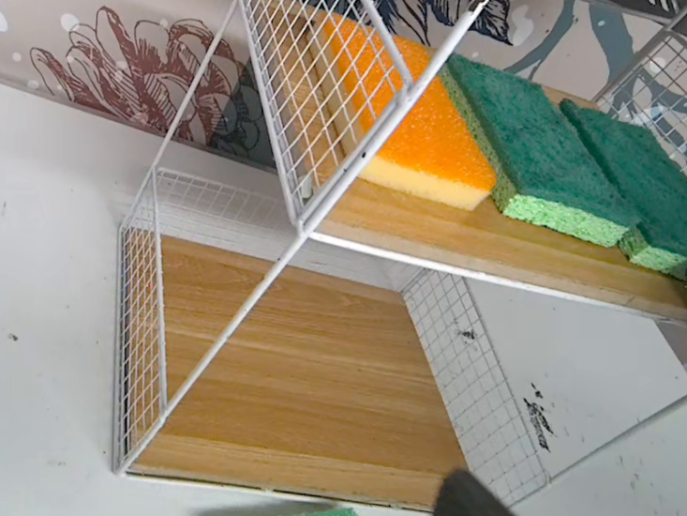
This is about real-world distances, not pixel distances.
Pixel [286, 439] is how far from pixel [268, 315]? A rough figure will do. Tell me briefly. Pixel [268, 315] and pixel [286, 439] sit about 101 mm from each other.
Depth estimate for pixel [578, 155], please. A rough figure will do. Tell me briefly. The depth of pixel [578, 155] is 405 mm.
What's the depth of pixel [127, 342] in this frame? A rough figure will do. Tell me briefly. The camera's distance to pixel [127, 342] comes out to 469 mm.
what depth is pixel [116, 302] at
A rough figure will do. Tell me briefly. The distance between the lens and pixel [116, 302] is 492 mm.
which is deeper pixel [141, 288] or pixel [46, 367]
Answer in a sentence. Of pixel [141, 288] and pixel [46, 367], the one farther from the camera is pixel [141, 288].
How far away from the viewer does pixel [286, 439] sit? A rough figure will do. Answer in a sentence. From the viewpoint of this photo, pixel [286, 439] is 502 mm away.
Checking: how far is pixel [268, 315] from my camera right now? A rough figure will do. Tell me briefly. Pixel [268, 315] is at a depth of 564 mm.
